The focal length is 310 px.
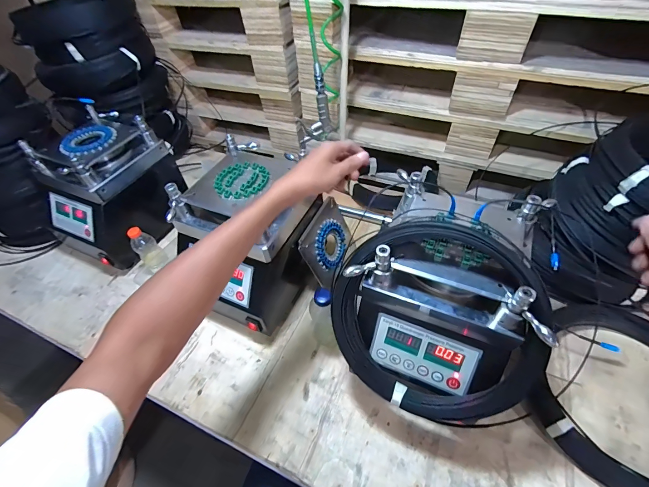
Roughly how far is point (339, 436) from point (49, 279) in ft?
2.81

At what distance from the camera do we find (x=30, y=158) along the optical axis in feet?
2.41

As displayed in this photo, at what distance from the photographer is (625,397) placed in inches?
21.50

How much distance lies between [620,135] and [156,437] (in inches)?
68.84

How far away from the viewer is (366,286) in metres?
0.46

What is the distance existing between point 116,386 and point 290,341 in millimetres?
414

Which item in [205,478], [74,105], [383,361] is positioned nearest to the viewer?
[383,361]

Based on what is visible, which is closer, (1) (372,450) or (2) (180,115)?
(1) (372,450)

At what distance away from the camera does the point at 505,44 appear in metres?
0.69

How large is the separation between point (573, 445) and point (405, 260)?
16.20 inches

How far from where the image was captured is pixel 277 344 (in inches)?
26.26

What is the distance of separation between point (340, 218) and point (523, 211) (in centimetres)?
39.2

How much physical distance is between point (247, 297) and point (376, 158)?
2.240ft

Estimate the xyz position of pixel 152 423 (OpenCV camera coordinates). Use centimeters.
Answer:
(-71.3, 74.7, 130.5)

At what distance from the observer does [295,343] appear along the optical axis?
0.66 meters

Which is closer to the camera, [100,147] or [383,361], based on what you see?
[383,361]

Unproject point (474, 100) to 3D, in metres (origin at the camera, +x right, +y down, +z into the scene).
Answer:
(0.381, -0.364, 0.793)

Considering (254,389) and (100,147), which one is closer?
(254,389)

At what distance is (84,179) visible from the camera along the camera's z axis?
0.68 meters

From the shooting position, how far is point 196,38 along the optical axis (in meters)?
1.07

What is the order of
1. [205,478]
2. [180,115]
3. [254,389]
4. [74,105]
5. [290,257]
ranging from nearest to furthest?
[254,389] < [290,257] < [74,105] < [180,115] < [205,478]

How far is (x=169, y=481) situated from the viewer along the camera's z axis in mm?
1264

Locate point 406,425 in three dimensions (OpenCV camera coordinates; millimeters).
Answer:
(145, 320, 549)
